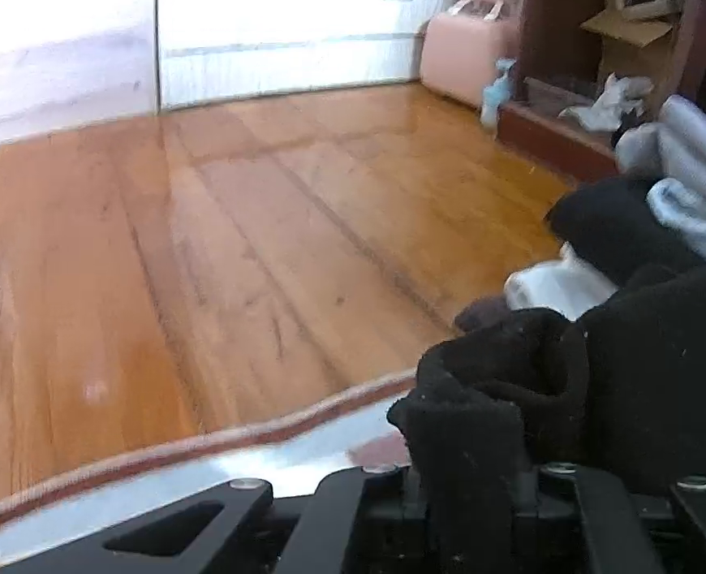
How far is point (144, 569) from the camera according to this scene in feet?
0.229

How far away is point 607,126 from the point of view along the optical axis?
3.069 feet

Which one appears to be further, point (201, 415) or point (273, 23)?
point (273, 23)

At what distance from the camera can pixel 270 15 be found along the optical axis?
4.048 feet

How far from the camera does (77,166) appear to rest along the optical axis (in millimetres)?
1010

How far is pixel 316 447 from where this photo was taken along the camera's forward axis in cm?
46.4

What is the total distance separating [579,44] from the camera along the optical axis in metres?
1.008

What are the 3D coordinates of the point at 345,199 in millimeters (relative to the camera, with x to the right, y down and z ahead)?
(-13, -127, 873)

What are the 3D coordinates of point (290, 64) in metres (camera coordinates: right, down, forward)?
(-0.156, -0.505, 1.310)

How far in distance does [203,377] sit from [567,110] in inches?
30.27

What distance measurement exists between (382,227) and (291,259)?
140 millimetres

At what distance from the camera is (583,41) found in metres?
1.007

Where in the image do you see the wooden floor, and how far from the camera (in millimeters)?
[133,253], 745 millimeters

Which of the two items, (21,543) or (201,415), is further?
(201,415)

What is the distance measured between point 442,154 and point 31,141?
87.3 centimetres

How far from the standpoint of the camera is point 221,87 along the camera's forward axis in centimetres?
127.4

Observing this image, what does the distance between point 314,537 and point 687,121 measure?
0.371 meters

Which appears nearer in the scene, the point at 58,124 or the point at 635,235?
the point at 635,235
